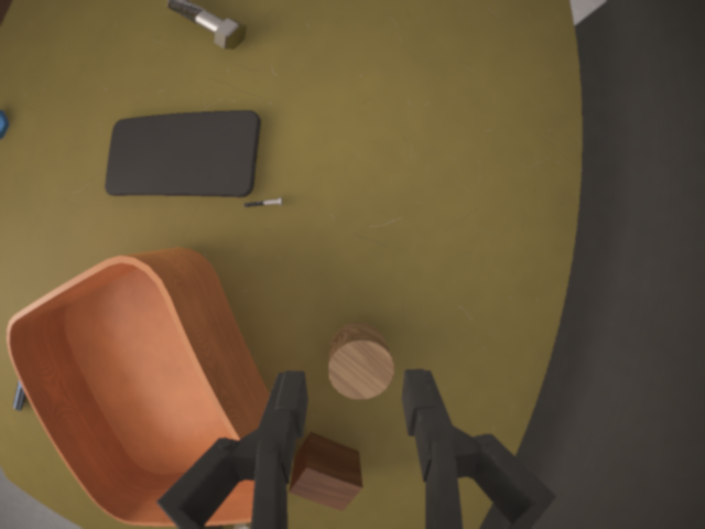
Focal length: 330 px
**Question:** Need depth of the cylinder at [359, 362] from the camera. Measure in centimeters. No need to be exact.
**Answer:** Roughly 22 centimeters

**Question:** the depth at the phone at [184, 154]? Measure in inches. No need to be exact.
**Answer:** Roughly 9 inches

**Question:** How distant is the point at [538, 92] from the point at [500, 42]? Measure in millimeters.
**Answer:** Roughly 60 millimeters

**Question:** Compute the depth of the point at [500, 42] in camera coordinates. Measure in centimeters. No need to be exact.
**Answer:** Roughly 24 centimeters

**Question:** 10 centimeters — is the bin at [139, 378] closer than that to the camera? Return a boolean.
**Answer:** False

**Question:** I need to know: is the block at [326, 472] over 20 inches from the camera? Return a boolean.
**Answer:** False

